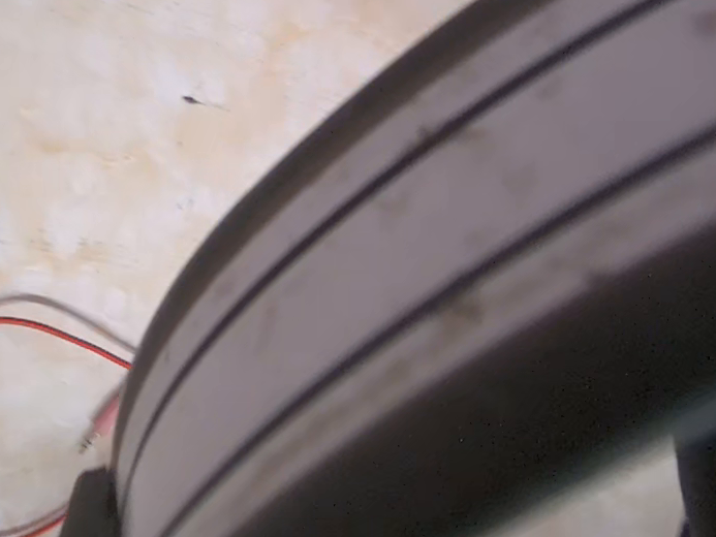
Q1. Estimate the distance from the camera to the point at x=141, y=229. No need to be exact.
A1. 15 in.

Q2. Which one is closer to the lens, the point at x=101, y=72 or the point at x=248, y=65, in this image?
A2. The point at x=101, y=72.

Q3. I need to know if the point at x=66, y=323 is closer than 40 in to the camera. Return a boolean.
A3. True

